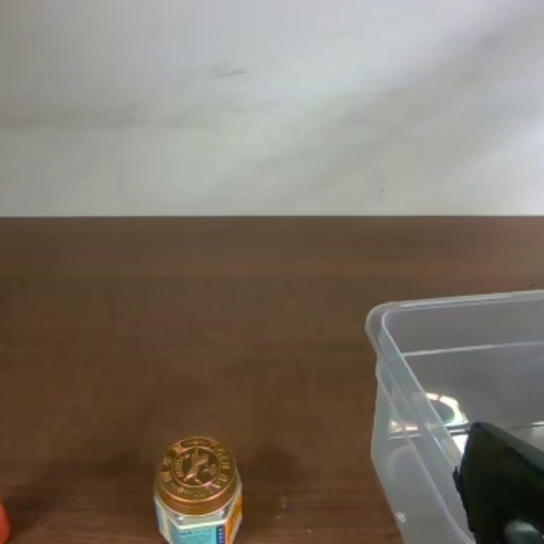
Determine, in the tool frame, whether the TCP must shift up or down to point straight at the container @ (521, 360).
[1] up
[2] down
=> [2] down
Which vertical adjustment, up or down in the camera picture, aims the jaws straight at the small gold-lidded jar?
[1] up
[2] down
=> [2] down
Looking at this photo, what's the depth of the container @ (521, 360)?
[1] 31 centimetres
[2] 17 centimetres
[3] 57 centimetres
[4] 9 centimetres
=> [1] 31 centimetres
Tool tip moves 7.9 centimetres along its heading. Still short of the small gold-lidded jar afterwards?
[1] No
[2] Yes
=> [2] Yes
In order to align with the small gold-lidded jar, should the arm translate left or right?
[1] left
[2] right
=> [1] left
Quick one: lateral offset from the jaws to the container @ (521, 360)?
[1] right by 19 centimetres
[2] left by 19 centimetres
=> [1] right by 19 centimetres
